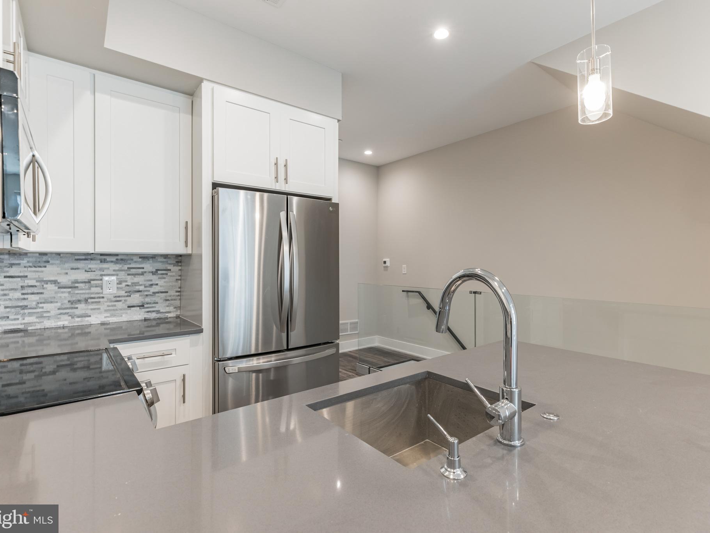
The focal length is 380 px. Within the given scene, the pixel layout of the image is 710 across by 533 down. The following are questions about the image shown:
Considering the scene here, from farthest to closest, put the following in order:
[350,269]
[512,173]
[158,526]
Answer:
[350,269] > [512,173] > [158,526]

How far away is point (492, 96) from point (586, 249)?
1565 millimetres

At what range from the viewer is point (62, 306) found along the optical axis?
2.25 meters

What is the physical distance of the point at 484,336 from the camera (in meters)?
2.97

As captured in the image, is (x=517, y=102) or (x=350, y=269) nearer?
(x=517, y=102)

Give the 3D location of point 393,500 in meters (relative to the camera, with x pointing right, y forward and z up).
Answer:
(0.06, 0.61, -0.38)

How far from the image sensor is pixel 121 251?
2215 mm

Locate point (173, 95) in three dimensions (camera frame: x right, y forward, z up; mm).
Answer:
(-1107, 2367, 1050)

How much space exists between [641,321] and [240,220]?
8.22 feet

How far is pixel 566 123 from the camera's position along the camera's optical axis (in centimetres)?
337

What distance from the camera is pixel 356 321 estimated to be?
16.9ft

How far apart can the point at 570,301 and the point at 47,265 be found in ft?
10.8

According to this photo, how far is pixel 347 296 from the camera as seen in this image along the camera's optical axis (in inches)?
201

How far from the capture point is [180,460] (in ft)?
2.39

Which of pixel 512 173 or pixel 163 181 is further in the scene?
pixel 512 173

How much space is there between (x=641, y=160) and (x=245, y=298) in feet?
10.4

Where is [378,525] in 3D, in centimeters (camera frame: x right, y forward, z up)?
(4, 55, -38)

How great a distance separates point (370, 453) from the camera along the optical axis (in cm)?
76

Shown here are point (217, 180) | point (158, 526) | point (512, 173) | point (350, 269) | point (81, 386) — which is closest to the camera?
point (158, 526)

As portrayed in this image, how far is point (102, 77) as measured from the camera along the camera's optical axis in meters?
2.16

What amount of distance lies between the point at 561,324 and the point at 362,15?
2.38 metres

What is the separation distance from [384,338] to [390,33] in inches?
93.6

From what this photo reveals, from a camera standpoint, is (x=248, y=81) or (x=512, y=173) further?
(x=512, y=173)
